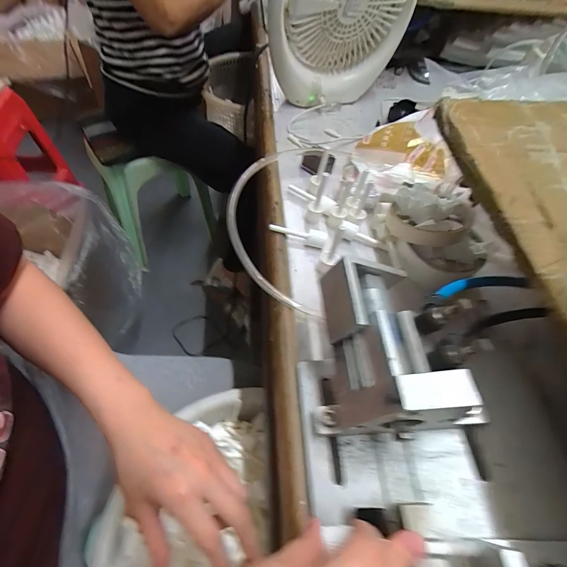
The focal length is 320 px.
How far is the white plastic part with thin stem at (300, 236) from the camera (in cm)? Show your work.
Endpoints: (268, 228), (325, 242)
Actual size ≈ 6.8 cm
Apparent size = √((325 - 268)² + (242 - 228)²) = 59 px
Depth = focal length · actual size / apparent size = 320 · 6.8 / 59 = 36.9 cm
